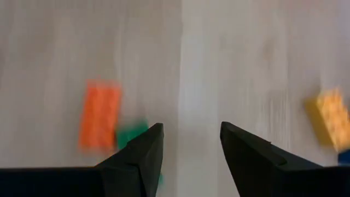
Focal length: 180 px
How far left or right of the fingertips is the orange block located at (x=99, y=114)? (Unit: centimeters)
8.3 left
Estimate how much forward motion is left before the fingertips come level with the orange block located at (x=99, y=114). (Unit: centimeters) Digits only.
5.7
